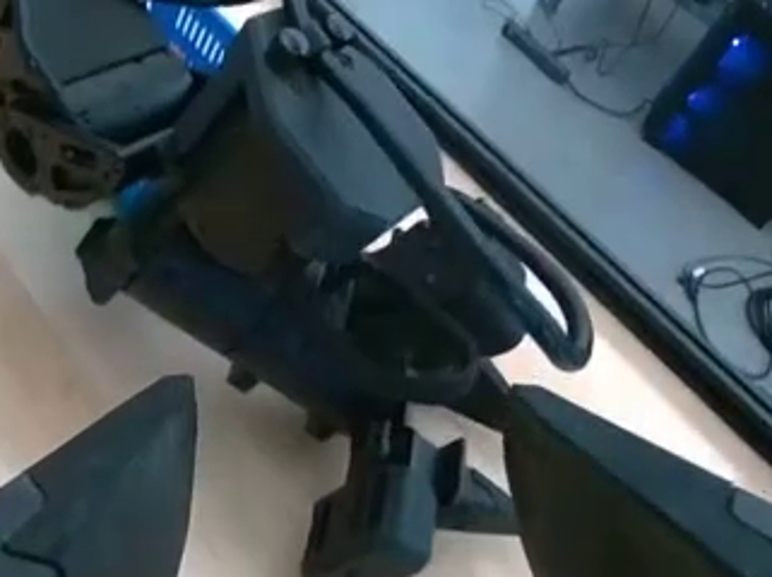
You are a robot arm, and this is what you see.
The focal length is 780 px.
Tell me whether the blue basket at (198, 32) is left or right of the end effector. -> left
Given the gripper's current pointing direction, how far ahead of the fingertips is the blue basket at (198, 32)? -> ~15.2 in
